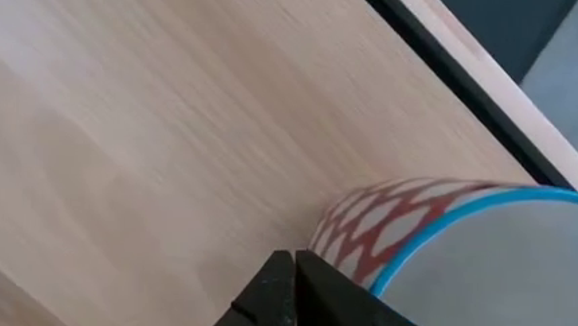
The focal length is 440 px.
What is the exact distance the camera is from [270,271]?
0.089 meters

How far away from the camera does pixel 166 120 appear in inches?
7.35

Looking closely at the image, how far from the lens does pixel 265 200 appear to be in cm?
19.4

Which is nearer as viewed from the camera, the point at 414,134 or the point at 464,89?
the point at 414,134

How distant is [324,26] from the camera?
19.4cm

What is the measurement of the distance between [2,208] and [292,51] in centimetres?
14.2

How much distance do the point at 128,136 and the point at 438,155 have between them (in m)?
0.139

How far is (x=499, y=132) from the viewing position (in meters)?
0.234

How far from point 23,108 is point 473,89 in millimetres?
215

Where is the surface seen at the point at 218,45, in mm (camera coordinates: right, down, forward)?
(-30, -50, 188)

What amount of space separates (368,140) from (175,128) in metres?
0.086

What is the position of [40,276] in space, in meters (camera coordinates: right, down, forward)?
(-0.110, 0.050, 0.183)

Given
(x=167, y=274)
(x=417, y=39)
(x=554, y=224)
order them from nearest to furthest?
(x=554, y=224)
(x=167, y=274)
(x=417, y=39)

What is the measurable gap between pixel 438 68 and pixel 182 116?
13.2 cm

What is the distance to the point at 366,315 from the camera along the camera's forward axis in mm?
70

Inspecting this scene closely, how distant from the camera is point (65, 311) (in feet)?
0.606

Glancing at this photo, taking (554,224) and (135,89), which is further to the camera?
(135,89)

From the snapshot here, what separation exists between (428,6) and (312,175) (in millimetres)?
116

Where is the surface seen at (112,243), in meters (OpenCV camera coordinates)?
(-0.078, 0.035, 0.186)

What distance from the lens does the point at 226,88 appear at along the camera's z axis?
7.46 inches

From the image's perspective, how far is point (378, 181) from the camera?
0.661 feet

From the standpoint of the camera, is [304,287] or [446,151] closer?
[304,287]

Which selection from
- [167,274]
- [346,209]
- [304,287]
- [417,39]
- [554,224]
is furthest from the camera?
[417,39]
